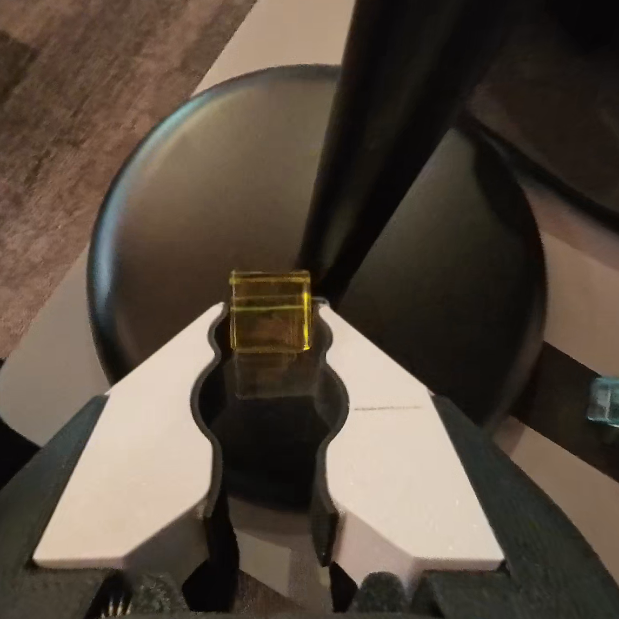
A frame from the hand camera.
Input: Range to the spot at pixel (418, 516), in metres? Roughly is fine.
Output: 0.07 metres
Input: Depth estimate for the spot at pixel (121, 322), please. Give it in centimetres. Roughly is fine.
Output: 20 centimetres
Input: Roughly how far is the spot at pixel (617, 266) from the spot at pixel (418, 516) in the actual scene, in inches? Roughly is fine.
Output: 11 inches
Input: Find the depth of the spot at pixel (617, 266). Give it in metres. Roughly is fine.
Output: 0.28 metres
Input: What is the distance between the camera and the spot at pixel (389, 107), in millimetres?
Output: 93 millimetres
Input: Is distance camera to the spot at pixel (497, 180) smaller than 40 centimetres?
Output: yes
